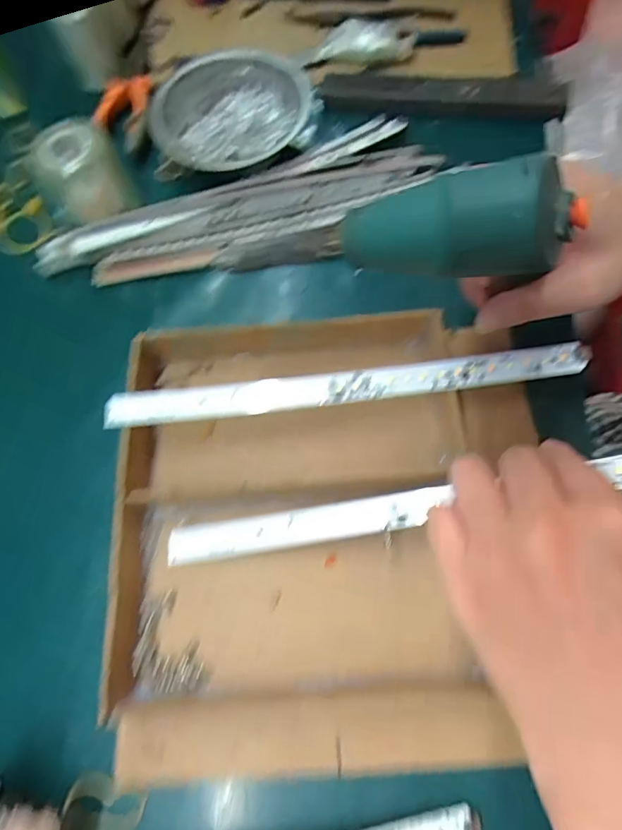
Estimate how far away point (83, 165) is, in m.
0.333
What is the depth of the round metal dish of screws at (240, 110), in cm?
38.9
